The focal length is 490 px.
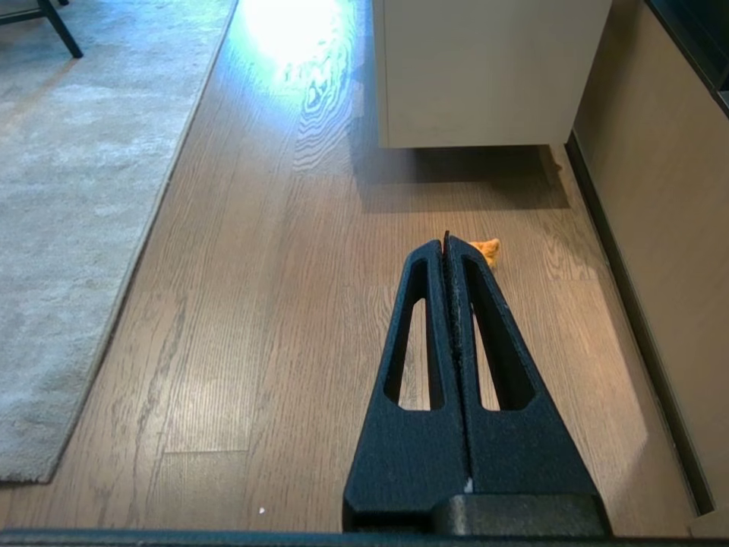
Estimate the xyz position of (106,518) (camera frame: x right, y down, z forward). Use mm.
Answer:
(-362, 344, 699)

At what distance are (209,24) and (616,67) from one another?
4.105 ft

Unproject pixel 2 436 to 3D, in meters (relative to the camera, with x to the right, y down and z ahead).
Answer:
(-0.548, 0.247, 0.766)

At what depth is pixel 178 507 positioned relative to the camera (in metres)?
0.701

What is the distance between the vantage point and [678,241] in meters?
0.678

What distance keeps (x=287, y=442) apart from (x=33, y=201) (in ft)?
2.643

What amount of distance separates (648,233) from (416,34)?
50.6cm

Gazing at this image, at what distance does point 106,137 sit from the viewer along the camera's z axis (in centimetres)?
122.1

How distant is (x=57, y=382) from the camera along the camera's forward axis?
2.692 feet

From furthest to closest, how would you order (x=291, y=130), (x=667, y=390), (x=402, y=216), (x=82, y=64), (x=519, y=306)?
(x=82, y=64), (x=291, y=130), (x=402, y=216), (x=519, y=306), (x=667, y=390)

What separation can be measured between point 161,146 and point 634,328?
1.105 m

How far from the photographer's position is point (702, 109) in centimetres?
61.4

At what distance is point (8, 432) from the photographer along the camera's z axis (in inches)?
30.35

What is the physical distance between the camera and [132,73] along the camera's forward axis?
139.6 cm

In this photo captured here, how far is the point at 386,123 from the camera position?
3.070 feet

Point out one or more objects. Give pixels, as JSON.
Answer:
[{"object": "cloth", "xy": [488, 249]}]

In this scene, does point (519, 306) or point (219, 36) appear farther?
point (219, 36)

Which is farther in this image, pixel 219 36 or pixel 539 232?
pixel 219 36
